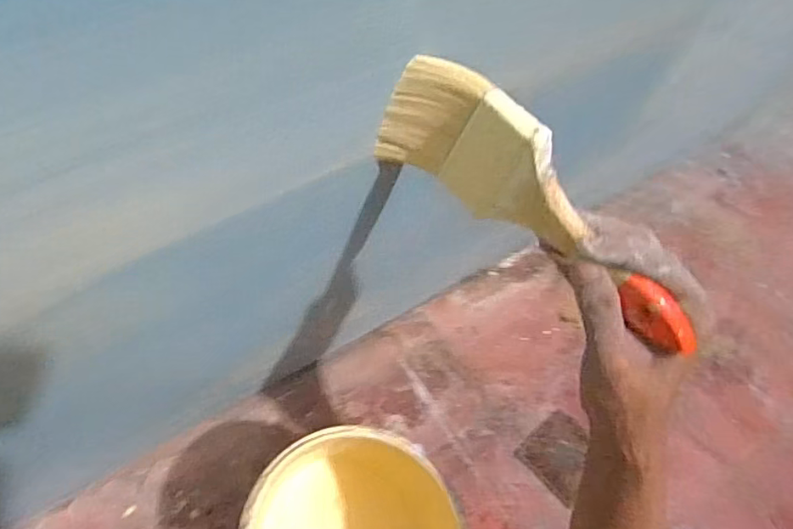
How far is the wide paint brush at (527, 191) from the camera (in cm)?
30.6
